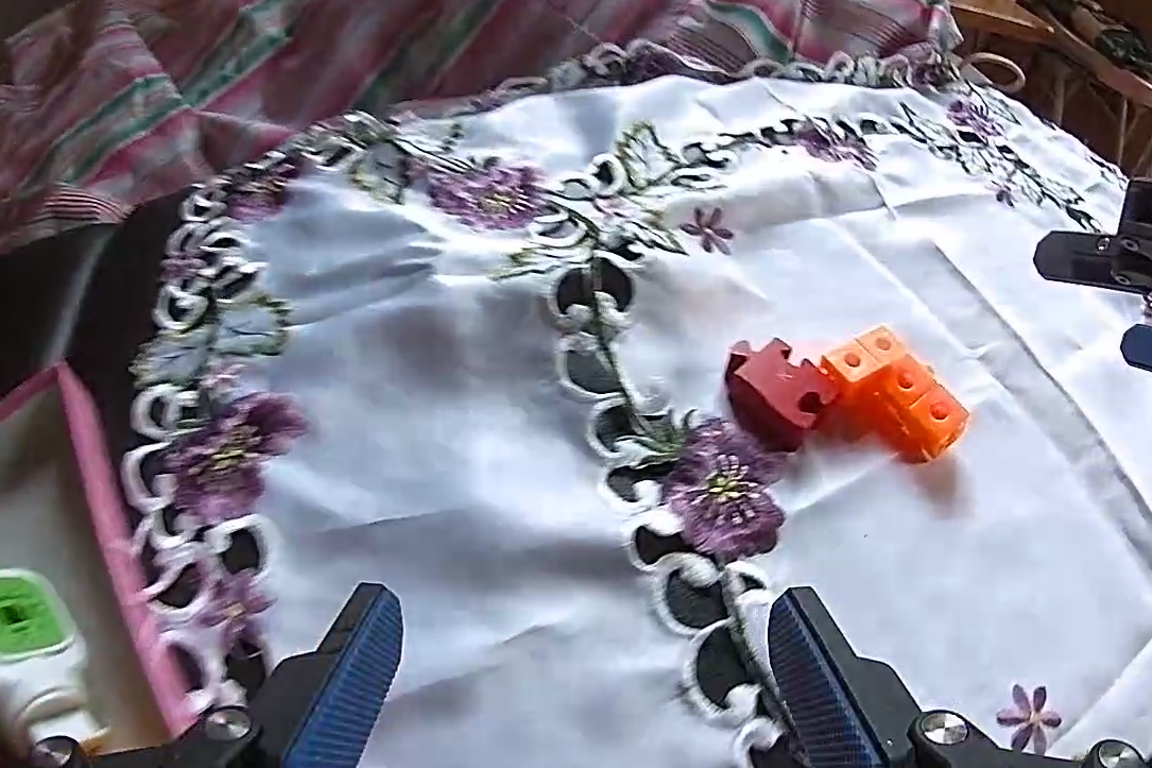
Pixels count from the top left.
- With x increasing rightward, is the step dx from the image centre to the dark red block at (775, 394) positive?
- Yes
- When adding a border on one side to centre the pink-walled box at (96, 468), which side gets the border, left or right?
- Left
